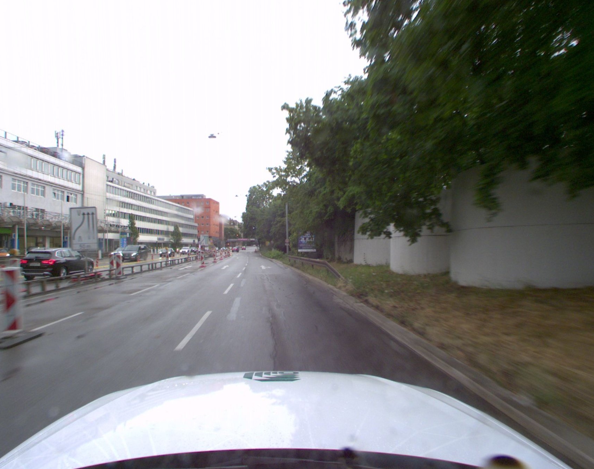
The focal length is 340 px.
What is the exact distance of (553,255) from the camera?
7.35m

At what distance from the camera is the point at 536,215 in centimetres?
756

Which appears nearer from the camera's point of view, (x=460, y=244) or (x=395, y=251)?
(x=460, y=244)

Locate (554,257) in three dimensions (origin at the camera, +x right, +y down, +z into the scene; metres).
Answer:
(5.12, 0.48, 7.31)

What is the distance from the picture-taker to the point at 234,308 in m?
8.15

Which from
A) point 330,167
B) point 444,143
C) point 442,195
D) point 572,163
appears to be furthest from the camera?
point 442,195

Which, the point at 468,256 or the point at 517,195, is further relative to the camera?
the point at 468,256

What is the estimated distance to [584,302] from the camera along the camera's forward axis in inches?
225

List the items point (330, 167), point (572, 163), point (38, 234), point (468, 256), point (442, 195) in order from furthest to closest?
point (38, 234) → point (442, 195) → point (330, 167) → point (468, 256) → point (572, 163)

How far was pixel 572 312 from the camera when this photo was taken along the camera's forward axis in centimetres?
533

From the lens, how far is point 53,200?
54075 mm

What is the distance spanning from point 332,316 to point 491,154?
4169 millimetres

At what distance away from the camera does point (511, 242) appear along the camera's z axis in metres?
7.93

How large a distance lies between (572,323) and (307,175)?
53.0 feet

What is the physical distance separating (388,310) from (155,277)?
13114 mm

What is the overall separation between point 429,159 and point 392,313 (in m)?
3.61

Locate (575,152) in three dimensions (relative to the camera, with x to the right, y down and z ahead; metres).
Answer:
(4.40, -1.29, 5.89)

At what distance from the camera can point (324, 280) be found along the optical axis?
561 inches

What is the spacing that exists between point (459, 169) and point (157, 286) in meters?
11.0

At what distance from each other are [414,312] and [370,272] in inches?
307

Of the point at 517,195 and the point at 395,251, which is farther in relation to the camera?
the point at 395,251

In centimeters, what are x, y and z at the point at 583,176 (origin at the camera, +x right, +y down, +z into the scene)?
(453, -90, 589)

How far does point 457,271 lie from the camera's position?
941 cm
